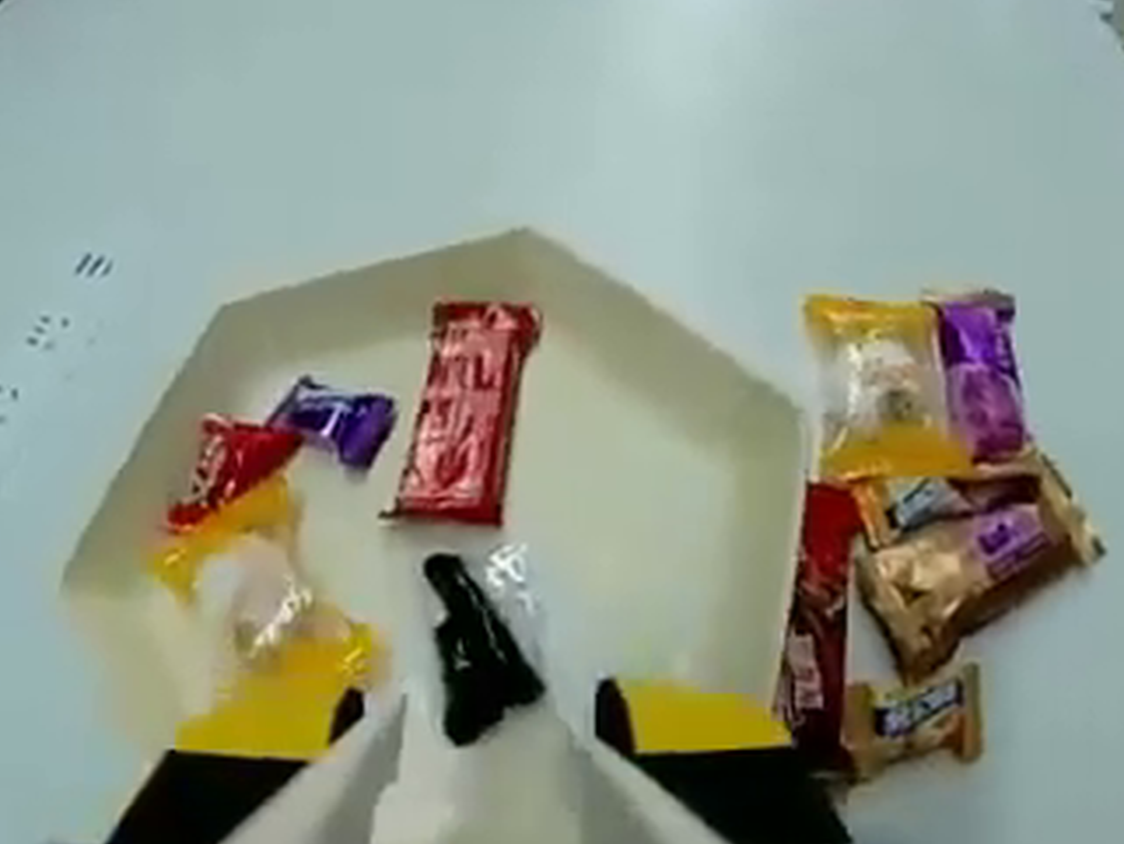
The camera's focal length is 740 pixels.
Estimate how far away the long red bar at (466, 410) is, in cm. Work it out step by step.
True size ≈ 2.7 cm
Edge pixels: (423, 402), (512, 420)
Size in pixels = √((512 − 423)² + (420 − 402)²) = 91 px
Depth = focal length × true size / size in pixels = 740 × 2.7 / 91 = 22.0 cm
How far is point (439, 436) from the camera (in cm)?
21.7
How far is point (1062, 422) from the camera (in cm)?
20.3
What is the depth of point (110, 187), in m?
0.368
